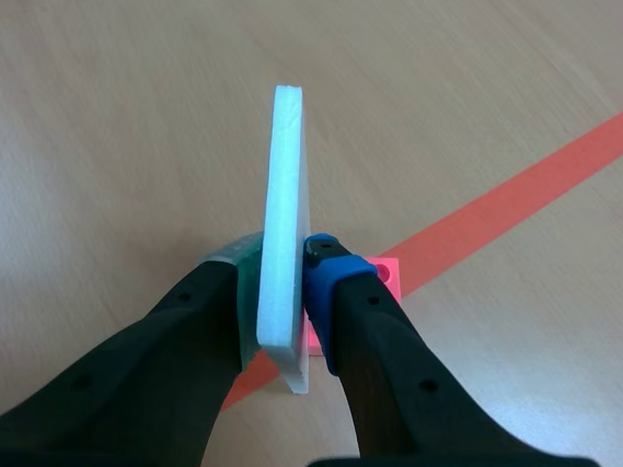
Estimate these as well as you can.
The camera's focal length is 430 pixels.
distance from camera to the card seen at [284, 231] (centimeters) = 9.1
camera range to point [266, 103] (centimeters) = 21.1
line length point [441, 225] to the card seen at [284, 231] (centimeters) = 12.1
depth at point [438, 117] (centimeters) = 22.1
point [486, 386] depth (from camera) (centimeters) = 16.5
camera-to-point [385, 360] distance (centimeters) = 7.0
point [445, 316] camera distance (centimeters) = 17.5
